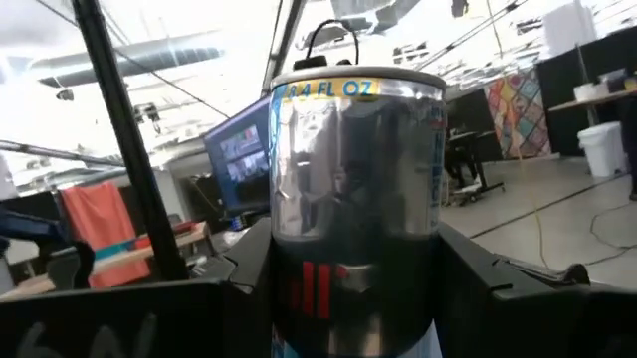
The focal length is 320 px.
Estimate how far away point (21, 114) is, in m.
3.323
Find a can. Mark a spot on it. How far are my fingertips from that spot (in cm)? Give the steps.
Where the fingertips would meet: at (354, 234), depth: about 10.9 cm
Can: at (359, 118), depth: about 7.6 cm
Ahead = object depth - fingertip depth = 7.6 - 10.9 = -3.3 cm
Right of the fingertips: about -0.2 cm
Down from the fingertips: about -3.3 cm
Total distance = sqrt(ahead^2 + right^2 + down^2) = sqrt((-3.3)^2 + (-0.2)^2 + (-3.3)^2) = 4.7 cm
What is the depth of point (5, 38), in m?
2.771
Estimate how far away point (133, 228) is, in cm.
356.0
